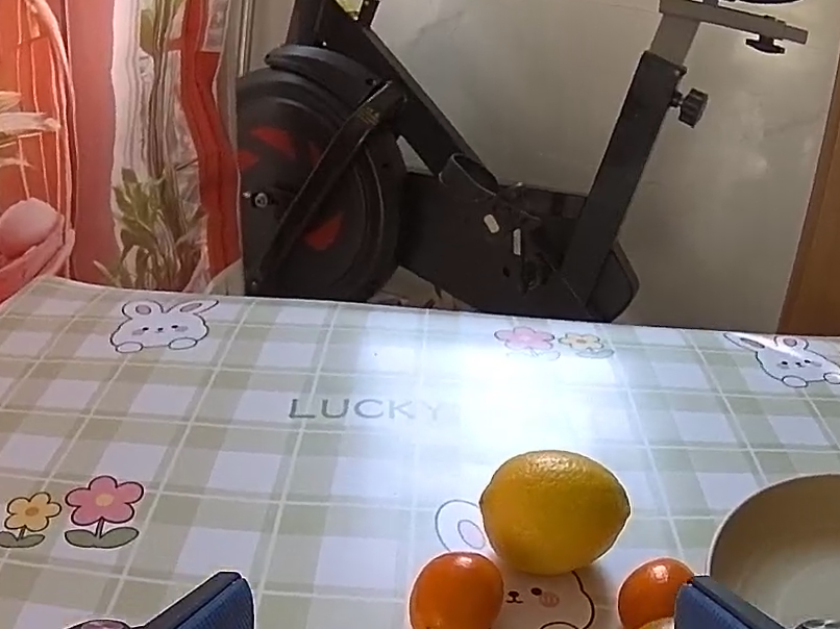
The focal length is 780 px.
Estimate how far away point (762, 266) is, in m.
1.363
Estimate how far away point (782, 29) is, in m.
0.845
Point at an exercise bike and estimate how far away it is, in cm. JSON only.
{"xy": [334, 207], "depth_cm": 126.3}
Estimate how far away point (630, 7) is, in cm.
119.8
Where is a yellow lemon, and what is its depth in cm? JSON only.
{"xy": [554, 508], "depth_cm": 31.7}
